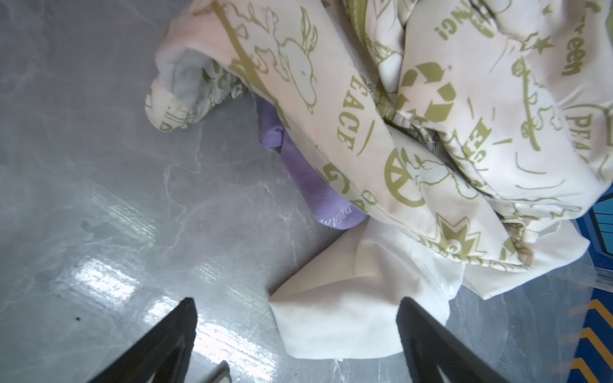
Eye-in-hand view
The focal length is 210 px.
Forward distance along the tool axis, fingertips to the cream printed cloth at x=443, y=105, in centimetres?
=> about 4.8 cm
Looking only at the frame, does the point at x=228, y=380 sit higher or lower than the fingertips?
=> lower
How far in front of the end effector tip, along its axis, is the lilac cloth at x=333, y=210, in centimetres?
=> about 7.2 cm
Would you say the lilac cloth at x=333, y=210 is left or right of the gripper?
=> right
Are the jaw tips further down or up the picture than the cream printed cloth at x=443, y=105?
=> down
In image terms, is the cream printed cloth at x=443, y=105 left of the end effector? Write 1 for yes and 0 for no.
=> 0
